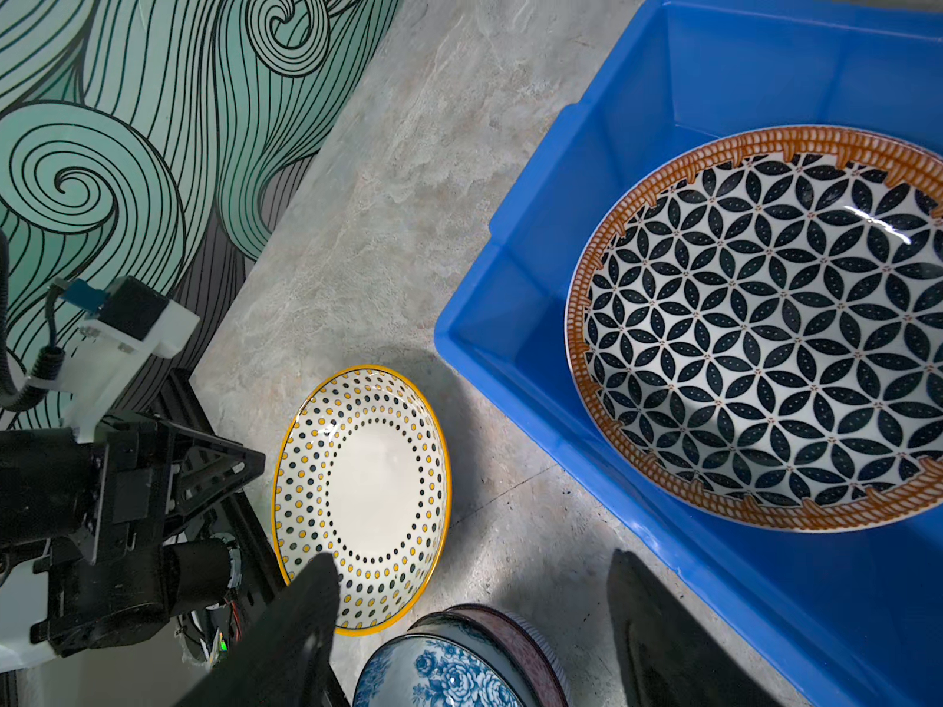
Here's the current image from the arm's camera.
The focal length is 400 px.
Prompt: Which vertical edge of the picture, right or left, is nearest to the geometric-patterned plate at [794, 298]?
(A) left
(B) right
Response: (B) right

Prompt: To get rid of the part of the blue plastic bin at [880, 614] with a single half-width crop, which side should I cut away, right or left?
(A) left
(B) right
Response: (B) right

